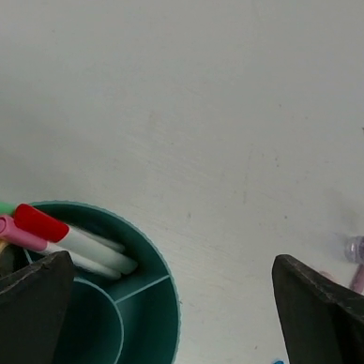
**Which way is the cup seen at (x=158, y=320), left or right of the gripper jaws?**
Hmm, left.

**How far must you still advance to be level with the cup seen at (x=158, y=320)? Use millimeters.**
Something like 29mm.

